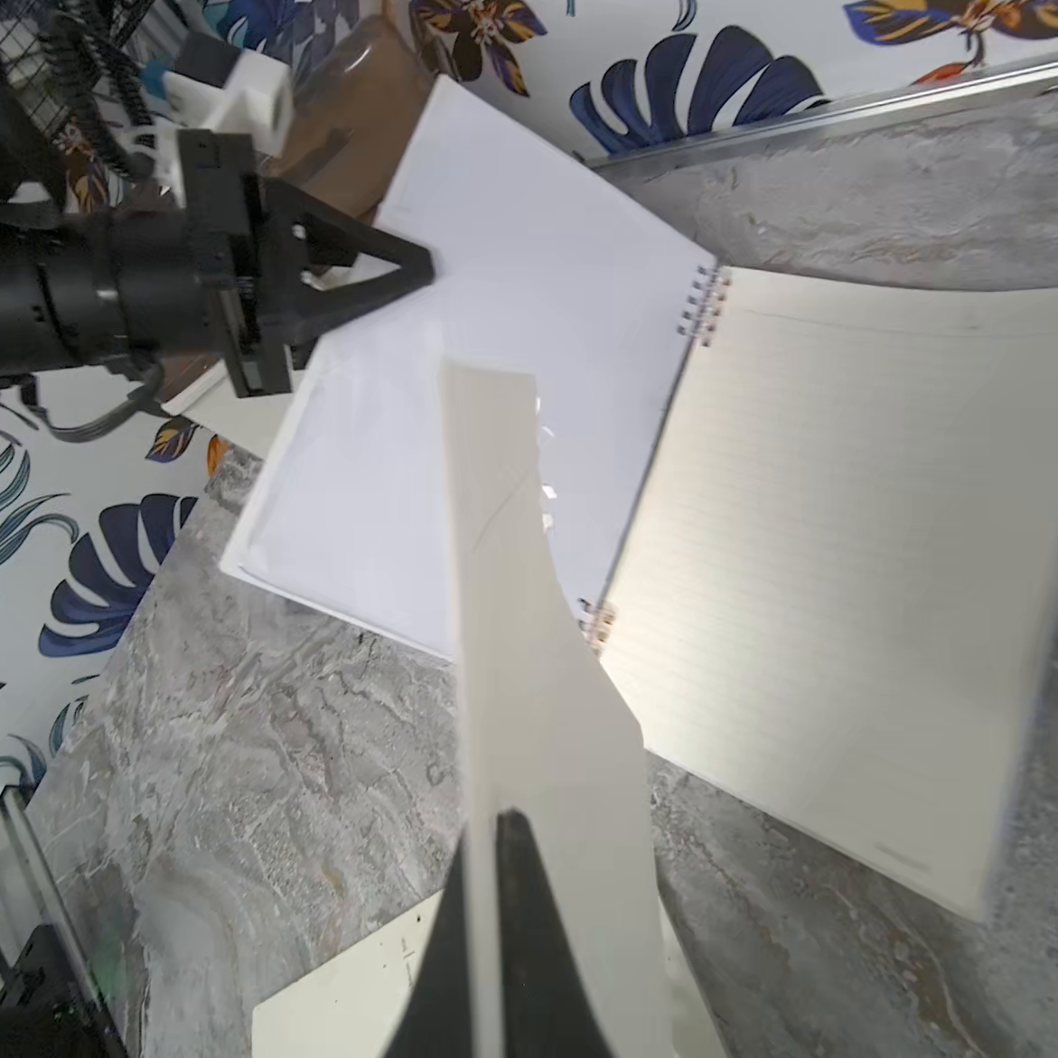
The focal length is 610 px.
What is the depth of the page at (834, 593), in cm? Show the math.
Actual size ~ 26.9 cm
Edge pixels: (780, 818), (909, 290)
Size in the image = sqrt((909 - 780)**2 + (818 - 290)**2) = 544 px
Distance = focal length * actual size / size in the image = 610 * 26.9 / 544 = 30.2 cm
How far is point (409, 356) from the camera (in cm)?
29.5
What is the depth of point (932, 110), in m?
0.382
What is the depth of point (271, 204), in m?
0.263
